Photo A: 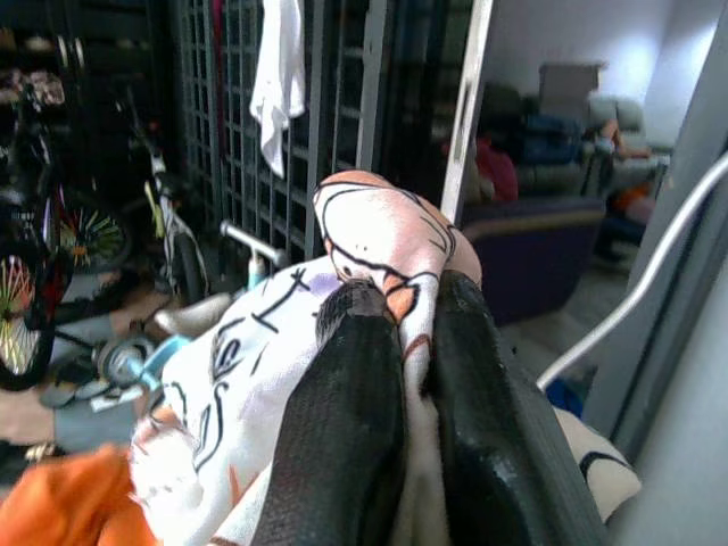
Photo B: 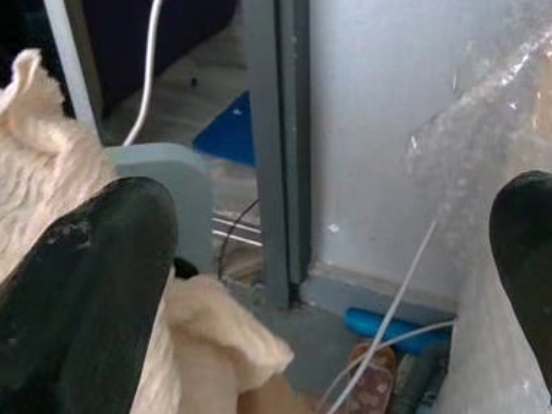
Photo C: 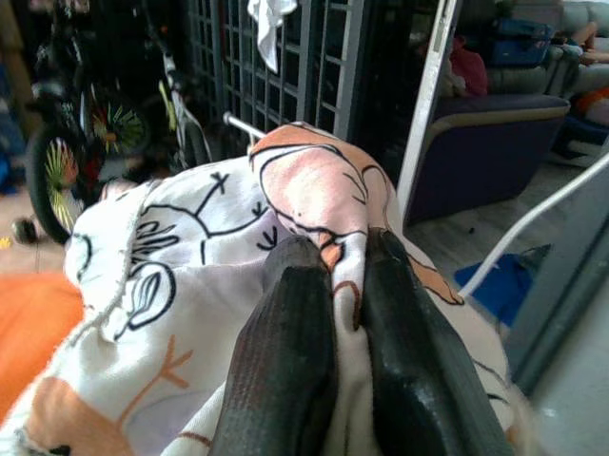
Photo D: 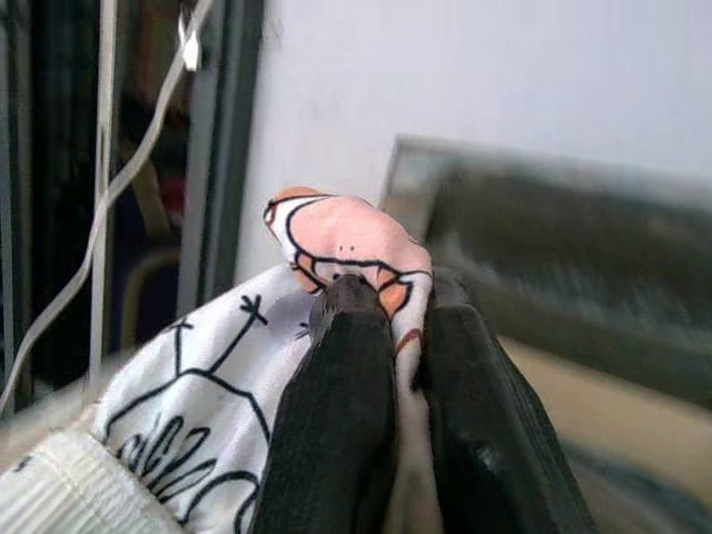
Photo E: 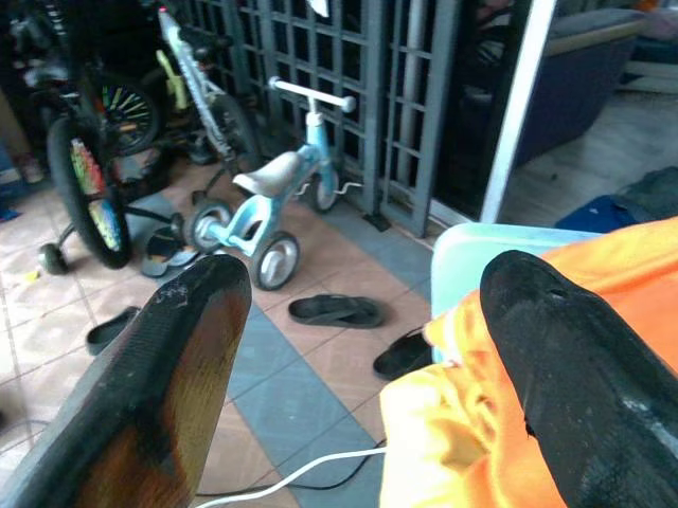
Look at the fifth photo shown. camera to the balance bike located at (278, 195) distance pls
117.5 cm

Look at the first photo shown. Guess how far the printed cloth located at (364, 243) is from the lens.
9.1 cm

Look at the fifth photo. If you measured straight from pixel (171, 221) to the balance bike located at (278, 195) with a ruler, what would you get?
34.9 cm

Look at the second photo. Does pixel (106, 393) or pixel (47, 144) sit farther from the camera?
Pixel (47, 144)

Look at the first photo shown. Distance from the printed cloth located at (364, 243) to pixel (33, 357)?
151.7 cm

